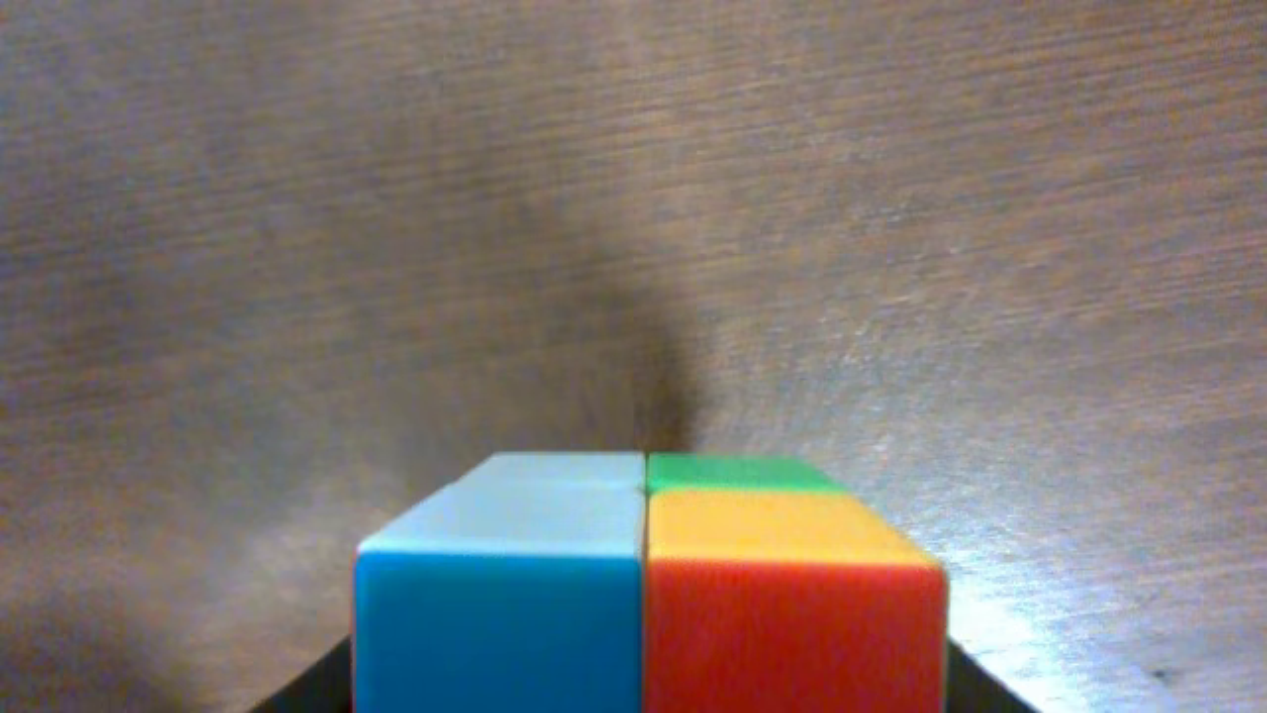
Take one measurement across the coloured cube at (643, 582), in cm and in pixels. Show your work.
True size ≈ 5.5 cm
Endpoints: (353, 582), (947, 582)
Size in pixels = 947 - 353 = 594 px
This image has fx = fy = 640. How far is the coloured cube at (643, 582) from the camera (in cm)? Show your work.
Distance from the camera = focal length × true size / size in pixels = 640 × 5.5 / 594 = 5.9 cm
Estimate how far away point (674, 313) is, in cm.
13.1
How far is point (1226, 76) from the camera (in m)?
0.128
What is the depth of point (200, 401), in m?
0.134
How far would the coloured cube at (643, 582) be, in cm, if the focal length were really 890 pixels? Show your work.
Distance from the camera = focal length × true size / size in pixels = 890 × 5.5 / 594 = 8.2 cm
